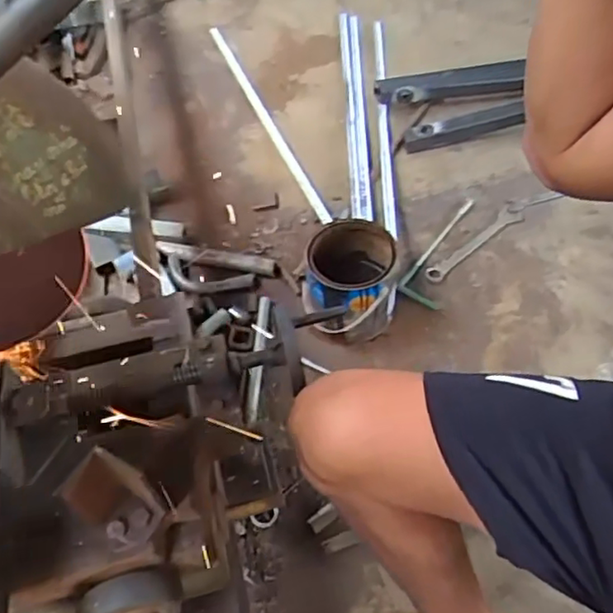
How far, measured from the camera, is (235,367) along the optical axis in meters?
0.627

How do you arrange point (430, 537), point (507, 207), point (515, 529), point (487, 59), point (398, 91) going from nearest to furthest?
point (515, 529) < point (430, 537) < point (507, 207) < point (398, 91) < point (487, 59)

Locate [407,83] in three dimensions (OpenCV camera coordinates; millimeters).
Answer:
(245, -542, 1495)

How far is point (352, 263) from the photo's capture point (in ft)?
3.870

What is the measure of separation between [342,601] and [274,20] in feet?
5.351

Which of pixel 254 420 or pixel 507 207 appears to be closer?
pixel 254 420

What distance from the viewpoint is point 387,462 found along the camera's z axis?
526 millimetres

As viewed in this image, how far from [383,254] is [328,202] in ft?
0.800

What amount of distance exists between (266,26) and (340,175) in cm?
70.4

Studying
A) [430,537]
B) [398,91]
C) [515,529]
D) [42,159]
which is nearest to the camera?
[42,159]

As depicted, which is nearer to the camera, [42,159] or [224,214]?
[42,159]

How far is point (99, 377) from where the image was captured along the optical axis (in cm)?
66.3

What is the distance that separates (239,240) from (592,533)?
3.117ft

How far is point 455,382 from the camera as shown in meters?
0.558

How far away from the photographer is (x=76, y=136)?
1.519ft

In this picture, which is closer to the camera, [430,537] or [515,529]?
[515,529]

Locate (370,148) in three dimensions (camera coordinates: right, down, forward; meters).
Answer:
(0.150, -0.370, 1.442)

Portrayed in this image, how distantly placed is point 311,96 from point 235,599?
1240 millimetres

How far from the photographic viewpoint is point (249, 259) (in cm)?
125.4

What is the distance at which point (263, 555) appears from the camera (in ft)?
3.043

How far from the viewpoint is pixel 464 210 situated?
131.2 centimetres

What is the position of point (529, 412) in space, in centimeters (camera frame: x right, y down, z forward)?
(19.4, 9.2, 53.1)

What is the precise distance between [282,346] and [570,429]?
0.276 meters
